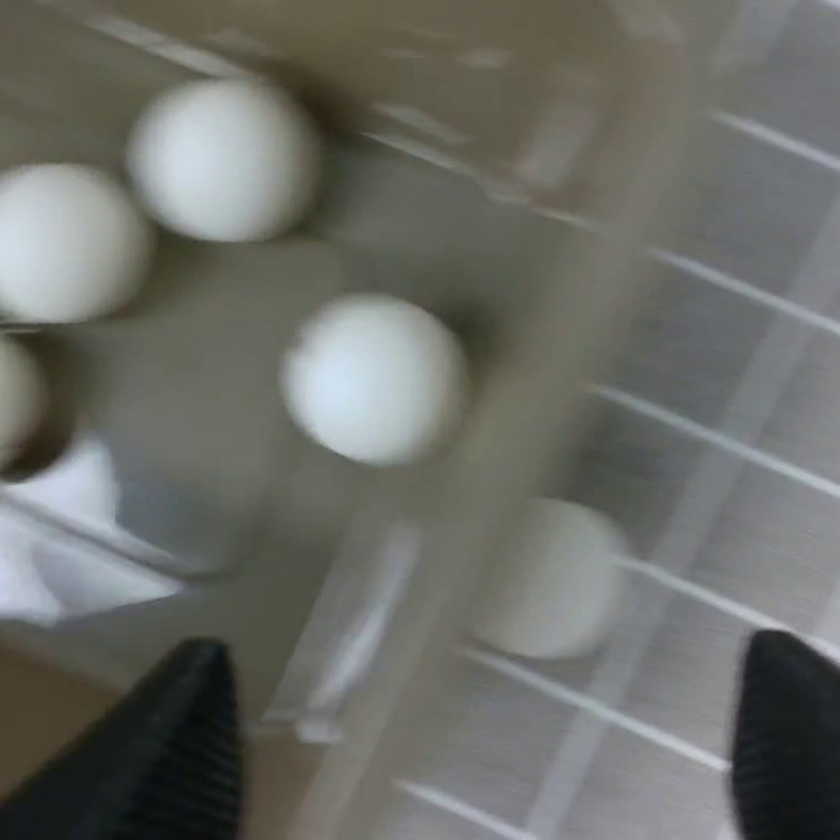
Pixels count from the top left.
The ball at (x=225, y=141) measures 3.9 cm across.
